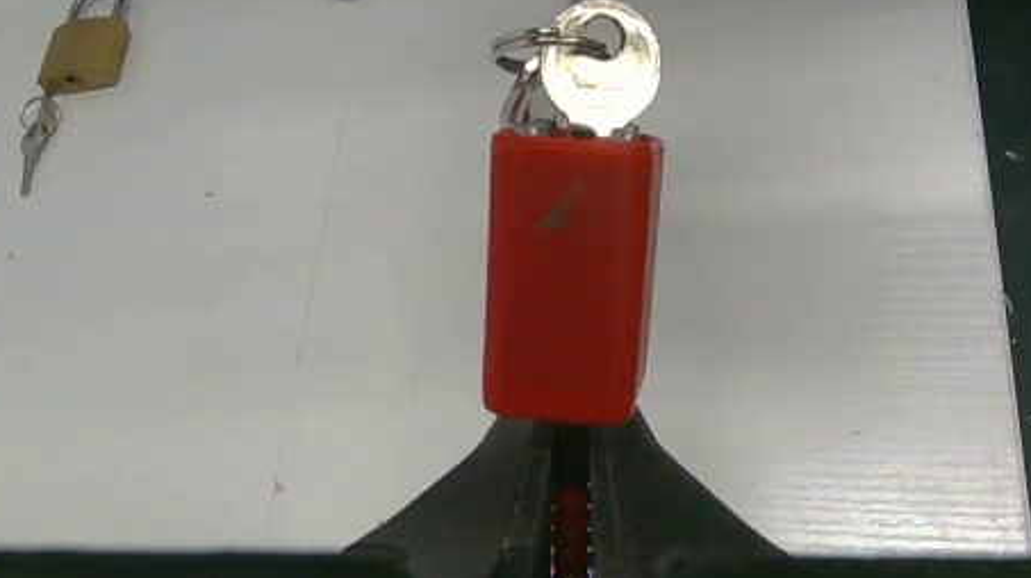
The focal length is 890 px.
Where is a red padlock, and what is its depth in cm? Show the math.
Position in the image: (574, 201)
Opposite edges: (563, 421), (578, 137)
Size in the image = sqrt((578 - 563)^2 + (421 - 137)^2) = 284 px
Real size: about 3.0 cm
Depth = focal length * real size / size in the image = 890 * 3.0 / 284 = 9.4 cm
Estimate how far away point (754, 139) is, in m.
0.311
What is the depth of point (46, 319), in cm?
35.4
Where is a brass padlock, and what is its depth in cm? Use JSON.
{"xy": [89, 46], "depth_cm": 39.4}
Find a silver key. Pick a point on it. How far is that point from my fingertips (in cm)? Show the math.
Where the fingertips would meet: at (569, 387), depth: about 14.9 cm
Silver key: at (599, 94), depth: about 10.1 cm
Forward = object depth - fingertip depth = 10.1 - 14.9 = -4.8 cm
Right of the fingertips: about 0.5 cm
Down from the fingertips: about -3.9 cm
Total distance = sqrt(forward^2 + right^2 + down^2) = sqrt((-4.8)^2 + 0.5^2 + (-3.9)^2) = 6.2 cm
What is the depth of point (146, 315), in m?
0.343
